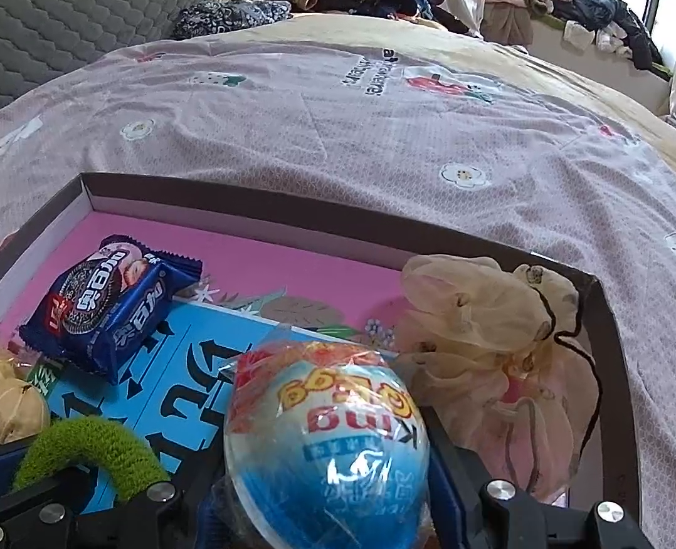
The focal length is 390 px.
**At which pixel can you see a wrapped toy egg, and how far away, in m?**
<325, 462>, 0.068 metres

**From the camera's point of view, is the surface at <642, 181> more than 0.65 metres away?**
No

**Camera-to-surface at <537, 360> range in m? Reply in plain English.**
Roughly 0.112 metres from the viewpoint.

